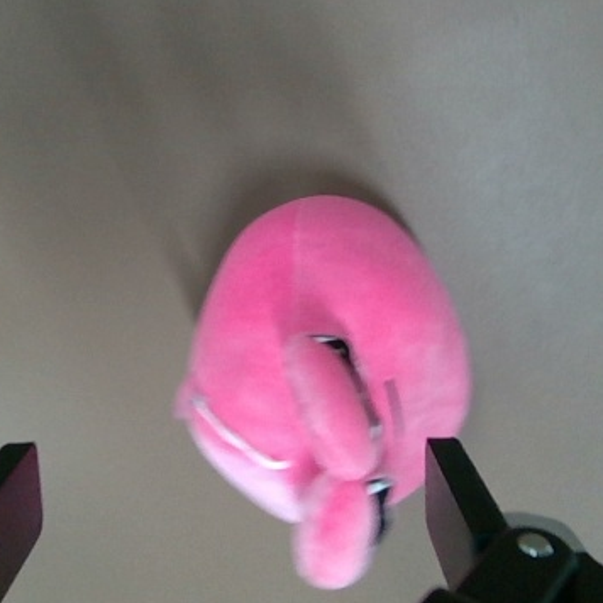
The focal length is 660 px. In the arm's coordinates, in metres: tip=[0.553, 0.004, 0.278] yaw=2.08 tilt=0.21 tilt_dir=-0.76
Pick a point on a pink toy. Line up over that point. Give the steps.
Pink toy: at (331, 354)
Spot straight below the gripper: (320, 270)
Gap right in the image ≈ 0.012 m
Gap up in the image ≈ -0.022 m
Image right, in the arm's axes = (cos(yaw), sin(yaw)) = (cos(2.08), sin(2.08)) = (-0.487, 0.873)
Image up, in the arm's axes = (-sin(yaw), cos(yaw)) = (-0.873, -0.487)
Move = gap right × image right + gap up × image up = 0.012 × (-0.487, 0.873) + (-0.022) × (-0.873, -0.487) = (0.013, 0.021) m
New position = tip + move = (0.553, 0.004) + (0.013, 0.021) = (0.566, 0.025) m
Distance to move = √(0.013² + 0.021²) = 0.025 m
Already lined up (within 0.02 m)? 0.025 ≥ 0.02, so no
